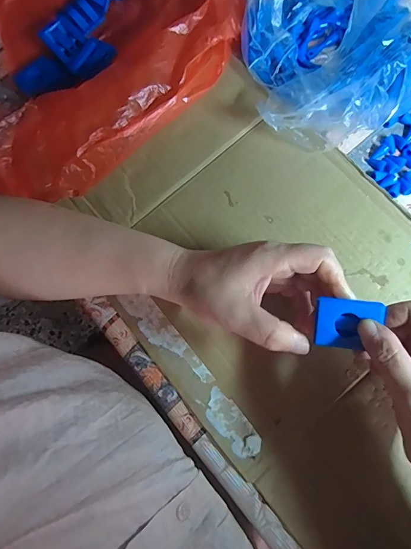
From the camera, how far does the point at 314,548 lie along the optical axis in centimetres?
25.5

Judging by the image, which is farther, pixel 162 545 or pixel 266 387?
pixel 266 387

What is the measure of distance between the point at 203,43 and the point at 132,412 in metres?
0.326

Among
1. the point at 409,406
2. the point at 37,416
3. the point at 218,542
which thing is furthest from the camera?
the point at 218,542

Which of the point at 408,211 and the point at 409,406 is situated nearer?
the point at 409,406

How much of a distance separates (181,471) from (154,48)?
14.33 inches

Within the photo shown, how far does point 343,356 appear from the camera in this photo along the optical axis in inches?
11.23

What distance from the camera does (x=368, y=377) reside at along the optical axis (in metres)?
0.279

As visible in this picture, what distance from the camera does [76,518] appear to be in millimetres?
201

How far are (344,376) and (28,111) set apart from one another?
14.99 inches

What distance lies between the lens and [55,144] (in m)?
0.332

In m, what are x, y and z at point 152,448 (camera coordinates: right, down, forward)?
(-0.037, 0.125, 0.260)

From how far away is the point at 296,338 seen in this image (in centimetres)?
23.1

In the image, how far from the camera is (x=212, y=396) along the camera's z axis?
294 mm

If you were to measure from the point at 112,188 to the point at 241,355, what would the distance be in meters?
0.199

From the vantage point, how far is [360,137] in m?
0.326

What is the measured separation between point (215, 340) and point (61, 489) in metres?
0.142

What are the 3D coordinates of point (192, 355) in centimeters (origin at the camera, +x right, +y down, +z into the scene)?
(-1.0, 6.8, 30.3)

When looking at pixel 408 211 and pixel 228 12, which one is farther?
pixel 228 12

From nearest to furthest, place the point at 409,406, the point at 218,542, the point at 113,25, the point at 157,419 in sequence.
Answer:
the point at 409,406 → the point at 218,542 → the point at 157,419 → the point at 113,25

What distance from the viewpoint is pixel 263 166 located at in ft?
1.076

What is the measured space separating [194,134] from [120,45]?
5.38 inches

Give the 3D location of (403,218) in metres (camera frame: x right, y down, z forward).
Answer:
(0.178, -0.050, 0.300)
